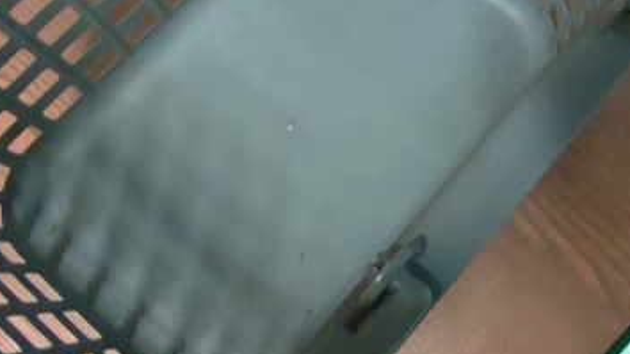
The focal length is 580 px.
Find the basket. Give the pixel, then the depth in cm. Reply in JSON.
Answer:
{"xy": [278, 150], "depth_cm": 42.2}

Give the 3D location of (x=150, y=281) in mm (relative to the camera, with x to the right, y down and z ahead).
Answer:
(-110, 72, 410)

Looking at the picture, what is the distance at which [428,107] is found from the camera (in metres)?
0.416

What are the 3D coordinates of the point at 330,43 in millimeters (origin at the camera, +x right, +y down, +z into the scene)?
(13, -99, 438)

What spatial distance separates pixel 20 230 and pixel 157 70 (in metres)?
0.145

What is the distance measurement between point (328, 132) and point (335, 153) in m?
0.017

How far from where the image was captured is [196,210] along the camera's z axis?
41.8cm

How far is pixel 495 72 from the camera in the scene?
0.416 metres

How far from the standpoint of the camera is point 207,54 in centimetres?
44.7

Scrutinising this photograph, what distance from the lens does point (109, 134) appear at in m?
0.439

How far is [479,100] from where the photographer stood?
412 millimetres

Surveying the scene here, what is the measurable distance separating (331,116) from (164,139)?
0.120 metres

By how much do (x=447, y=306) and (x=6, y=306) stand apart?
10.63 inches

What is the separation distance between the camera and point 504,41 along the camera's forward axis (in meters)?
0.421

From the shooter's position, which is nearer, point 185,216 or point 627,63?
point 627,63

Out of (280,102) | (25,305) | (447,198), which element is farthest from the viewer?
(280,102)

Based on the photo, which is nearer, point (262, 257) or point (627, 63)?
point (627, 63)

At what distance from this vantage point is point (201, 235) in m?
0.413
